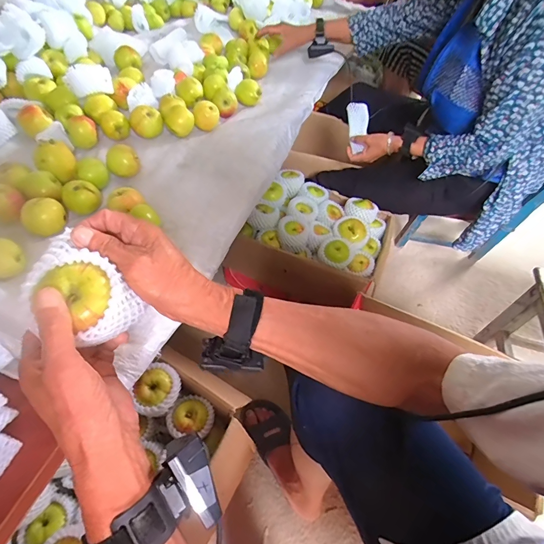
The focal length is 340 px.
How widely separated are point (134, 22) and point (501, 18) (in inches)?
39.38

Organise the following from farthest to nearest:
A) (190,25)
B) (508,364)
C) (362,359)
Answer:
(190,25) → (362,359) → (508,364)

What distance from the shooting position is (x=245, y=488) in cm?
72.3

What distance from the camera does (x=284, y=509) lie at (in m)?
0.713

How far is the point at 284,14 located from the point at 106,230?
1044mm

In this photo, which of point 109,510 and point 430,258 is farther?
point 430,258

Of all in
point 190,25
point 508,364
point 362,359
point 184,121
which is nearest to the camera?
point 508,364

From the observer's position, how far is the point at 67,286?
0.966 ft

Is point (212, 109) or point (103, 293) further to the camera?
point (212, 109)

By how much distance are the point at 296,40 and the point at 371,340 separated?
1.028 meters

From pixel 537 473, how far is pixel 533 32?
73.3cm

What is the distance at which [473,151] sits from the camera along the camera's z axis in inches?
28.92

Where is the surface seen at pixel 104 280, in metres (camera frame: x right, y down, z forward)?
(-0.148, 0.008, 0.305)

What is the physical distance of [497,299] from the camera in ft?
3.555

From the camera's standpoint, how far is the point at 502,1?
641 millimetres

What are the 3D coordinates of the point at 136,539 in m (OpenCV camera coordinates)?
(-0.096, 0.189, 0.243)

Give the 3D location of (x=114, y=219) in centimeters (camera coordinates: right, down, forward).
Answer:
(-15.7, -5.2, 34.2)

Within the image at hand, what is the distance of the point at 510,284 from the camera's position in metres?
1.107

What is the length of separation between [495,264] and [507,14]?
31.48 inches

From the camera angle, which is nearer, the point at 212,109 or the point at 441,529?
the point at 441,529

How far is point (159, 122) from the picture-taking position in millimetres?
757

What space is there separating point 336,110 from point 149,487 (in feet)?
3.779

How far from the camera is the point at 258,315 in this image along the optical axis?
339 millimetres
